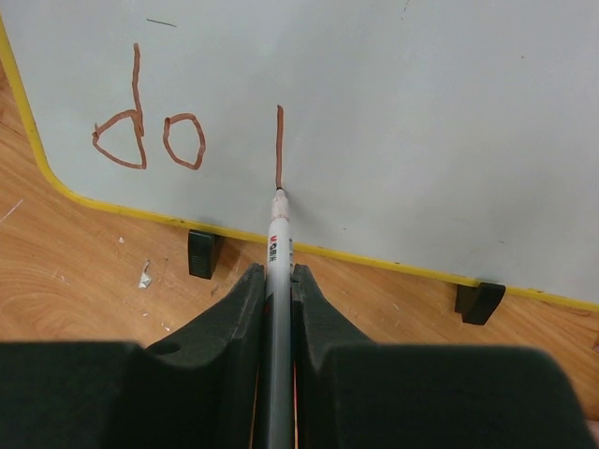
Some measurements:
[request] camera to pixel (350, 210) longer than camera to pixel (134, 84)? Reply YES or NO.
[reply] YES
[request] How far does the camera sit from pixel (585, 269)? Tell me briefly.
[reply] About 208 millimeters from the camera.
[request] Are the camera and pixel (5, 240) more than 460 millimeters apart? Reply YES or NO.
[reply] NO
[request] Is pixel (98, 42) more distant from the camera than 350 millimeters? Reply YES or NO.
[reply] NO
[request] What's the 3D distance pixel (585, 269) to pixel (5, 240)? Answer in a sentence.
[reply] It's about 327 millimeters.
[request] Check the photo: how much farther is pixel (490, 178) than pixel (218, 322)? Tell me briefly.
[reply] About 87 millimeters further away.
